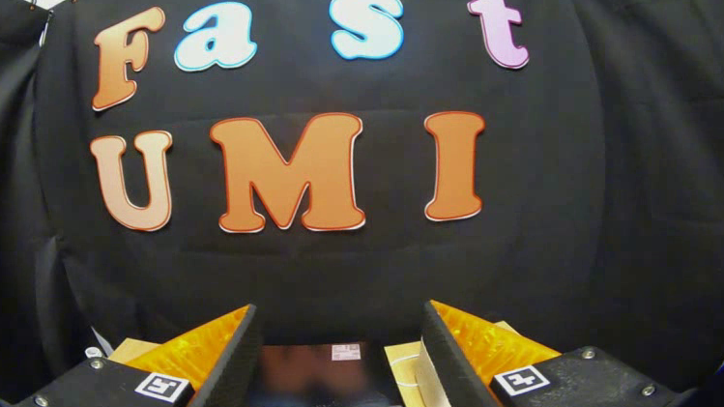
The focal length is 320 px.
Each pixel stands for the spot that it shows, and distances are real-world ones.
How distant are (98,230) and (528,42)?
1442mm

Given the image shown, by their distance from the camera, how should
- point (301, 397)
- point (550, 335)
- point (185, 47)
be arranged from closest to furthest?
point (301, 397) < point (185, 47) < point (550, 335)

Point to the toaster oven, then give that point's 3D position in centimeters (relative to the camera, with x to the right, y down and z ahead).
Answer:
(322, 398), at (-4.8, 32.1, 36.6)

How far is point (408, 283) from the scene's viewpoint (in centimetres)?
79.2

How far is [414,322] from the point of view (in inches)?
32.04

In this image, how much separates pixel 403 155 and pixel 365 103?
0.541ft

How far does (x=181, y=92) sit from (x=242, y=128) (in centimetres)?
21.4

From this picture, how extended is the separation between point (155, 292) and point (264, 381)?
0.569 m

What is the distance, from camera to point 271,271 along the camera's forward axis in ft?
2.473

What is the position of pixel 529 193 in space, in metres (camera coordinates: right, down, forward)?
(0.461, -0.022, 0.787)

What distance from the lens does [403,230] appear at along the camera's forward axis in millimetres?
767

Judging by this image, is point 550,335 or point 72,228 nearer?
point 72,228

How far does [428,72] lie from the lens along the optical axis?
0.713 m

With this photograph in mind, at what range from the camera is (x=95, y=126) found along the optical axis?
651 millimetres

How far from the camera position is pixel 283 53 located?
0.674 metres

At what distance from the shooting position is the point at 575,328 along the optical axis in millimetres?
894

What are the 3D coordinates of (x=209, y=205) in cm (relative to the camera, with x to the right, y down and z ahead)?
(-37.2, 1.1, 71.3)

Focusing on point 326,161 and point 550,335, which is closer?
point 326,161
